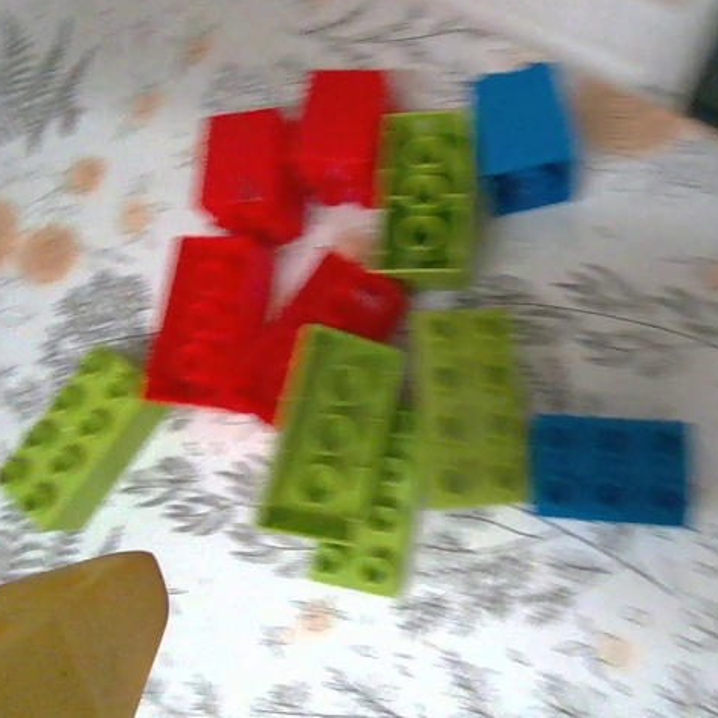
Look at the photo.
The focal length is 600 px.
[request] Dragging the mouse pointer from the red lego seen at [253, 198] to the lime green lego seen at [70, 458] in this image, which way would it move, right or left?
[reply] Left.
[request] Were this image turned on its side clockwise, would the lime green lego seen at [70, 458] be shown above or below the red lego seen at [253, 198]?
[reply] Above.
